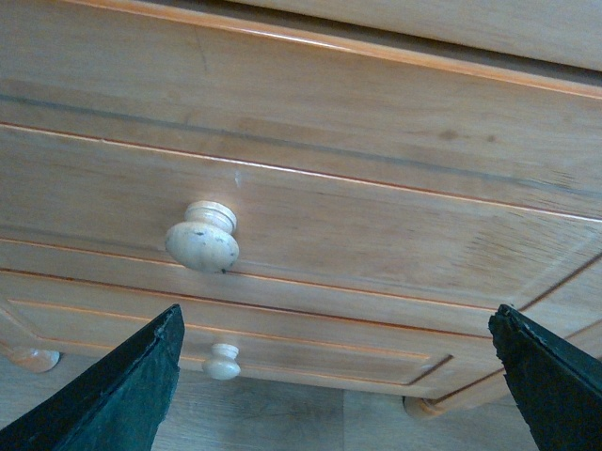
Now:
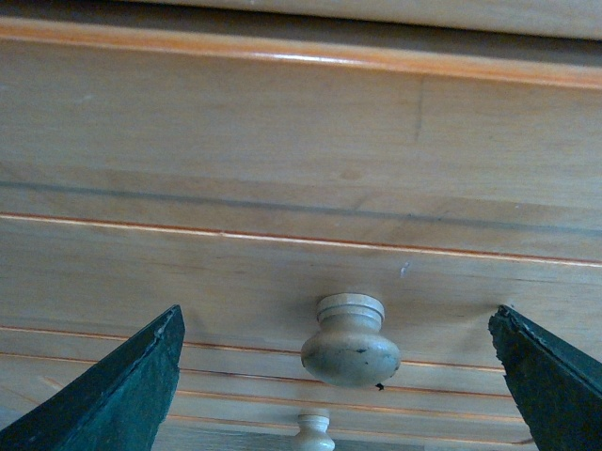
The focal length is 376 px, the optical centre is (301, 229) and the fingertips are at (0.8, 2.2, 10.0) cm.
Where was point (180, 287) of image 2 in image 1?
[81, 190]
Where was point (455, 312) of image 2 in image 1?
[289, 224]
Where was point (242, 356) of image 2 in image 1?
[146, 268]
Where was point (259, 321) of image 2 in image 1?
[149, 228]
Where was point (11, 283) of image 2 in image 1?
out of view
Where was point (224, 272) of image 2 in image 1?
[111, 176]
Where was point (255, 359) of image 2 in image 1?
[157, 272]
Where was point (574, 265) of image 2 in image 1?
[351, 181]
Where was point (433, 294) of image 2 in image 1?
[267, 205]
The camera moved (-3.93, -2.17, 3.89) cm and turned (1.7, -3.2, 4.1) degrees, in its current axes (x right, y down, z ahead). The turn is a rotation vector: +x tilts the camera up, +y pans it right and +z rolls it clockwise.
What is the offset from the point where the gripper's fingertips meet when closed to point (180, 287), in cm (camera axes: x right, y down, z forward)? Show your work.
In image 1: (81, 190)
Lens distortion: small
Corrected for the turn = (81, 190) rotated by (-1.7, 3.2, -4.1) degrees = (107, 217)
Parallax in x = 107 - 180 = -73 px
Pixels from centre = 107 - 301 = -194 px
Depth = (focal length * move right - pixels from centre * move ahead) / parallax = (376 * (-3.93) - (-194) * 3.89) / (-73) = (-1477.68 - (-754.66)) / (-73) = -723.02 / (-73) = 9.9 cm
Right of the camera = (x - centre x) * depth / focal length = (180 - 301) * 9.9 / 376 = -3.2 cm
Down from the camera = (y - centre y) * depth / focal length = (287 - 229) * 9.9 / 376 = 1.5 cm
From the fingertips = (right, down, depth) - fingertips = (-3.2, 1.5, 9.9) - (0.8, 2.2, 10.0) = (-4.0, -0.7, -0.1) cm
Between the fingers? maybe
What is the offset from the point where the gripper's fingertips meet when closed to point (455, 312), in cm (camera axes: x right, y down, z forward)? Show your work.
In image 1: (289, 224)
Lens distortion: small
Corrected for the turn = (289, 224) rotated by (-1.7, 3.2, -4.1) degrees = (310, 235)
Parallax in x = 310 - 455 = -145 px
Pixels from centre = 310 - 301 = 9 px
Depth = (focal length * move right - pixels from centre * move ahead) / parallax = (376 * (-3.93) - 9 * 3.89) / (-145) = (-1477.68 - 35.01) / (-145) = -1512.69 / (-145) = 10.4 cm
Right of the camera = (x - centre x) * depth / focal length = (455 - 301) * 10.4 / 376 = 4.3 cm
Down from the camera = (y - centre y) * depth / focal length = (312 - 229) * 10.4 / 376 = 2.3 cm
From the fingertips = (right, down, depth) - fingertips = (4.3, 2.3, 10.4) - (0.8, 2.2, 10.0) = (3.5, 0.1, 0.4) cm
Between the fingers? maybe
